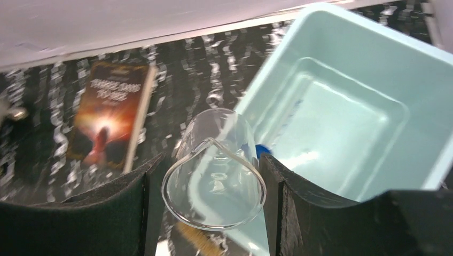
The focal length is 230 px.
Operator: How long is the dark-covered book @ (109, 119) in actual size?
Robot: close to 20.6cm
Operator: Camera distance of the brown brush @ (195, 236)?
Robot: Approximately 37.3cm.
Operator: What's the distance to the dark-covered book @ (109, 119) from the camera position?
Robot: Looks like 44.4cm.
